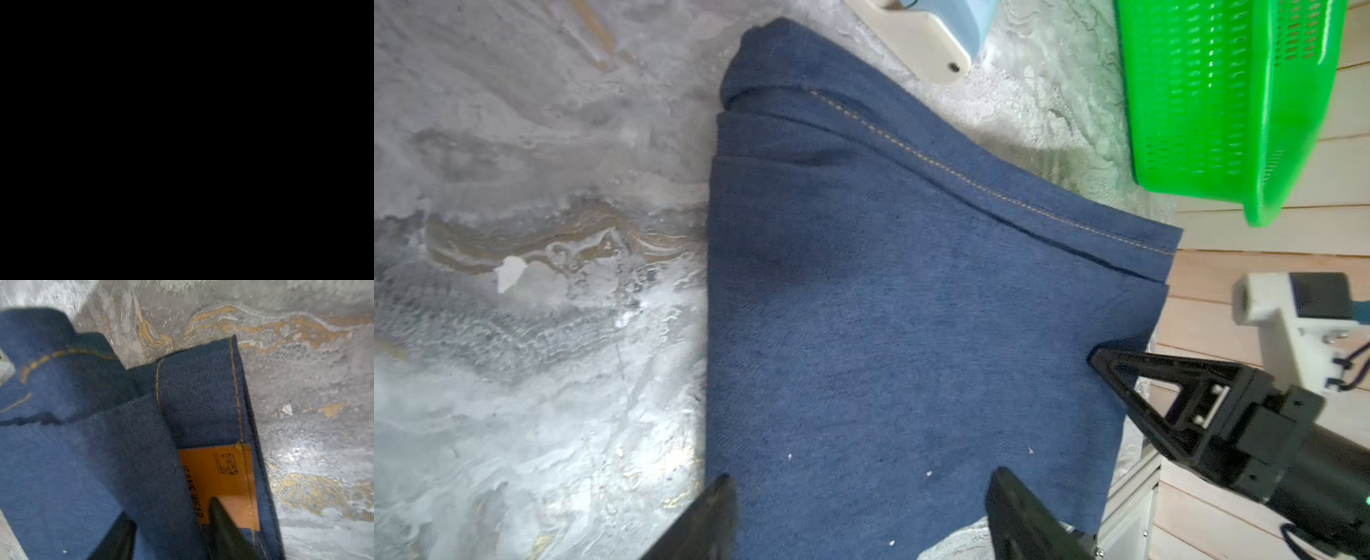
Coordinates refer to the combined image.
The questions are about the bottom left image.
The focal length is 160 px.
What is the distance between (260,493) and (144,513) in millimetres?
82

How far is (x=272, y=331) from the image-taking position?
9.7cm

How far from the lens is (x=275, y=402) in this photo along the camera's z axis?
10.6 cm

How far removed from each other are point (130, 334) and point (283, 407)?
0.122m

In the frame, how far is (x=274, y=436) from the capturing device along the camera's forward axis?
0.363 feet

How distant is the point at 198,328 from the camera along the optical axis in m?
0.108

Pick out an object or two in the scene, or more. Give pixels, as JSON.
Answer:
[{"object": "trousers", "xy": [80, 461]}]

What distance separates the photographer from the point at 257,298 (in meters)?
0.095

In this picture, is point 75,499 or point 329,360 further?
point 75,499

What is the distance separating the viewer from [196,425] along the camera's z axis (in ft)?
0.343

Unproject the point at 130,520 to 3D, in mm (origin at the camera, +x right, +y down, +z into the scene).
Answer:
(-27, 46, 75)

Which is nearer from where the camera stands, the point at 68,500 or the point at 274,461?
the point at 274,461

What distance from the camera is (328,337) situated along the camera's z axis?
91mm

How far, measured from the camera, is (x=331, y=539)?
4.56 inches

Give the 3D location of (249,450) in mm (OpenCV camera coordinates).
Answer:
(37, 18, 99)

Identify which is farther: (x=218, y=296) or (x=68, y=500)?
(x=68, y=500)

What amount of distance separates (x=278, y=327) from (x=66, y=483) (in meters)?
0.190
